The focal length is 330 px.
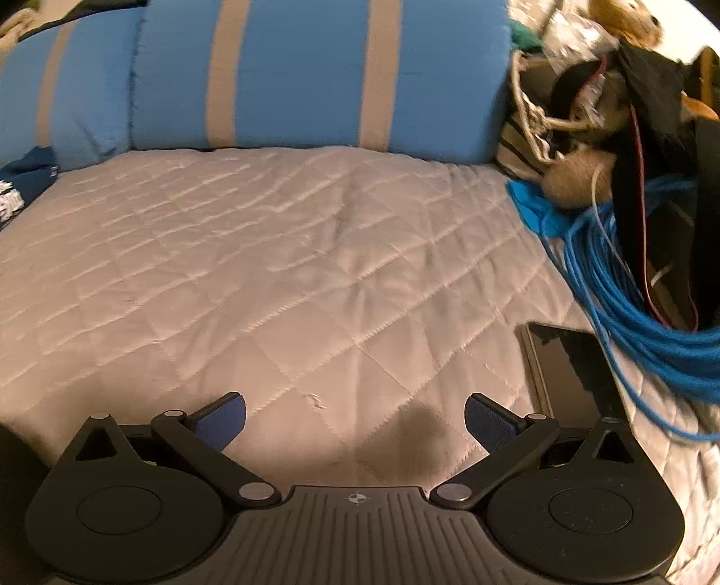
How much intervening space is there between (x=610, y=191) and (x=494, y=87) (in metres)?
0.216

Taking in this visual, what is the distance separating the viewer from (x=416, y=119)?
0.390 m

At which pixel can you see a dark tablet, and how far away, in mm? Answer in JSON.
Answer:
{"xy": [572, 373], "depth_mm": 174}

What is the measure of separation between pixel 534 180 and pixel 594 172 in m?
0.097

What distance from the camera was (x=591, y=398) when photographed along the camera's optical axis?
16.0 cm

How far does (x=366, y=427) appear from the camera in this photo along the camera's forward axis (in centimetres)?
14.5

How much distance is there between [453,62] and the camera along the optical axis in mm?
343

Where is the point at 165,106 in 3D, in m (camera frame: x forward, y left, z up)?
(0.387, 0.295, 0.323)

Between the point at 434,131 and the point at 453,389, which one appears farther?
the point at 434,131

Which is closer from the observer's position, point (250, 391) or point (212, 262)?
point (250, 391)

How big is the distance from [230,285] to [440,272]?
14.6 centimetres

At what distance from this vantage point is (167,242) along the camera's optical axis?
25.3 centimetres

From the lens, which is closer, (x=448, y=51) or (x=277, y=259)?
(x=277, y=259)

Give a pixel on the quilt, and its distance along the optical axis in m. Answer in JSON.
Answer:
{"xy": [293, 269], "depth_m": 0.222}

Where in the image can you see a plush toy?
(625, 17)

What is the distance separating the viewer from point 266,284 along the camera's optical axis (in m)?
0.208

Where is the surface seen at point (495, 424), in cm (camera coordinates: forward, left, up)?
(10.0, -4.6, -3.6)

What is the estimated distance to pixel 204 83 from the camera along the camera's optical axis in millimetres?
369

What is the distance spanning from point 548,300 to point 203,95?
0.505 m

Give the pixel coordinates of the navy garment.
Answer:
[22, 179]

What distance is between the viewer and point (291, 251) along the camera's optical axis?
24.0 cm
